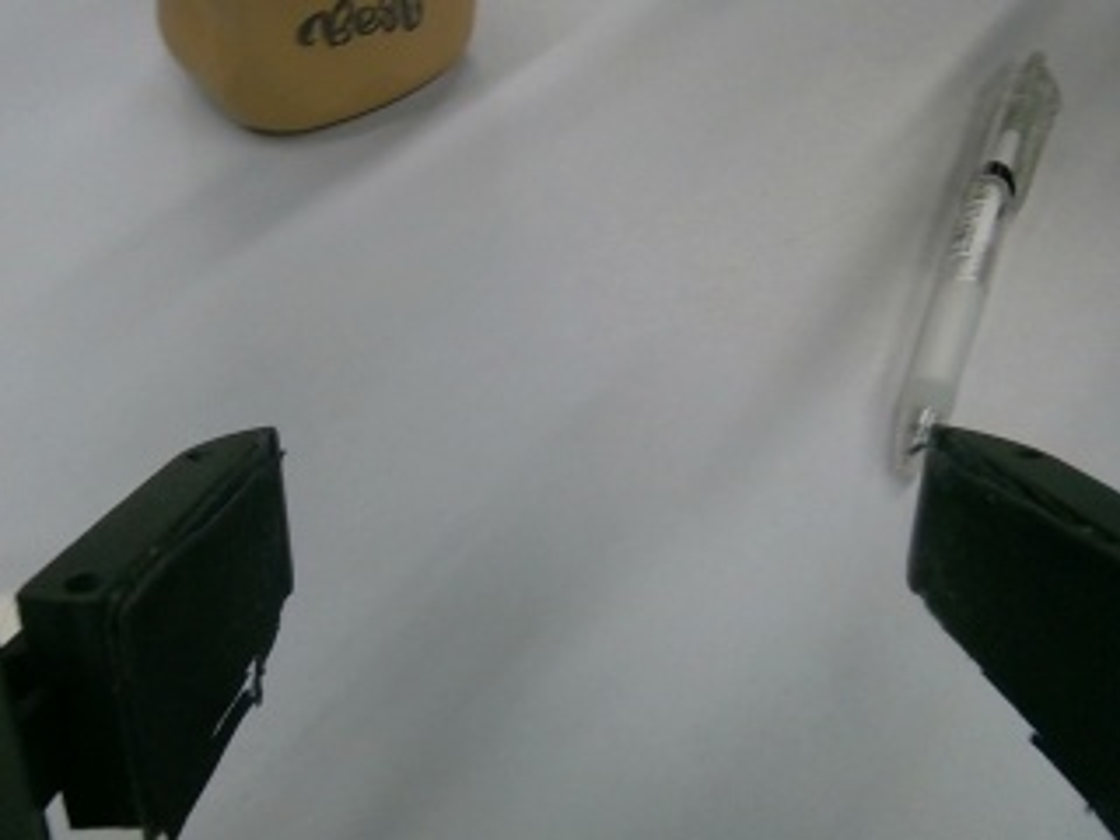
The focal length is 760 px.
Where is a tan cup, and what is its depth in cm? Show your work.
Position in the image: (299, 61)
Endpoints: (183, 66), (449, 66)
Size in pixels = 449 - 183 = 266 px
True size: about 6.9 cm
Depth = focal length * true size / size in pixels = 760 * 6.9 / 266 = 19.7 cm
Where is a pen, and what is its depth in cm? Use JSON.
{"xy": [995, 197], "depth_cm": 19.7}
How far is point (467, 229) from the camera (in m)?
0.20
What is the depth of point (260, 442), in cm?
8.7
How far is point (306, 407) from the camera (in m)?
0.18
